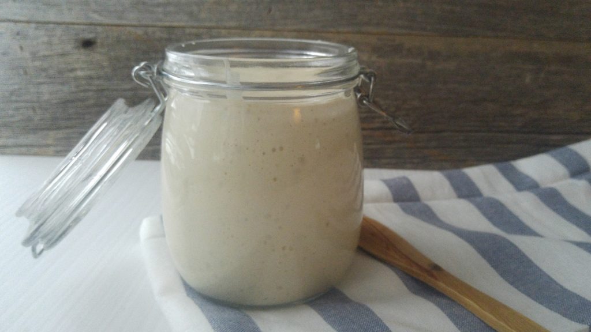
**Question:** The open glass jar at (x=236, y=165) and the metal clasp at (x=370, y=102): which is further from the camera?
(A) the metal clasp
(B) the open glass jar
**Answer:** (A) the metal clasp

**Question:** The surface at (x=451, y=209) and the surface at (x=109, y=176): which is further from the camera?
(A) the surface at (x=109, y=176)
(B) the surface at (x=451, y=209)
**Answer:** (B) the surface at (x=451, y=209)

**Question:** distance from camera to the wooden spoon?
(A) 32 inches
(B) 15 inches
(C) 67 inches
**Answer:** (B) 15 inches

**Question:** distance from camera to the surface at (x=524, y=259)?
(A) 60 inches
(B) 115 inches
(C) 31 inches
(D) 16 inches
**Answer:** (D) 16 inches

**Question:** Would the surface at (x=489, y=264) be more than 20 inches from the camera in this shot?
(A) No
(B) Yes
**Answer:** (A) No

